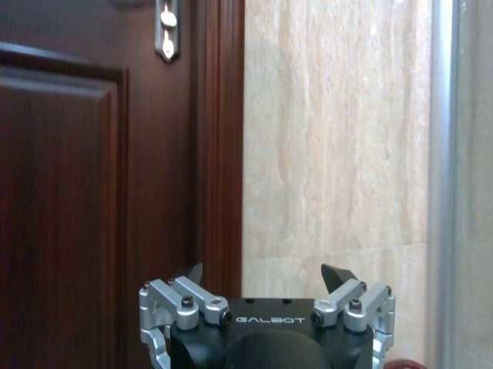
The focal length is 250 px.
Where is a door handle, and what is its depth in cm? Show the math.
Position in the image: (166, 38)
Edges: (155, 31), (179, 31)
Apparent span = 179 - 155 = 24 px
Real span ≈ 4.7 cm
Distance = focal length × real span / apparent span = 250 × 4.7 / 24 = 49.0 cm
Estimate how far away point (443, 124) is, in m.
0.610
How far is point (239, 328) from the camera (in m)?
0.124
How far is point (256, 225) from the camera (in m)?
0.466
